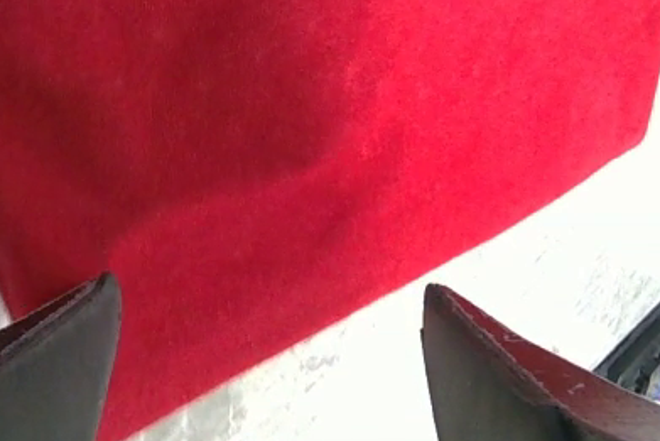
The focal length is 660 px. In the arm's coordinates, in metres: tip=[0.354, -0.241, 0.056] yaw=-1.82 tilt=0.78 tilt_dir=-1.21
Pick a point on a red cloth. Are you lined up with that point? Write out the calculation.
Red cloth: pixel (254, 61)
Spot straight below the gripper: (203, 247)
Offset right in the picture ≈ 0.014 m
Offset up in the picture ≈ 0.046 m
Picture right, in the arm's axes = (cos(yaw), sin(yaw)) = (cos(-1.82), sin(-1.82)) = (-0.247, -0.969)
Picture up, in the arm's axes = (-sin(yaw), cos(yaw)) = (0.969, -0.247)
Move = offset right × picture right + offset up × picture up = 0.014 × (-0.247, -0.969) + 0.046 × (0.969, -0.247) = (0.041, -0.025) m
Goal = tip + move = (0.354, -0.241) + (0.041, -0.025) = (0.395, -0.266) m
Distance to move = √(0.041² + (-0.025)²) = 0.048 m
Lined up (within 0.02 m)? 0.048 ≥ 0.02, so no
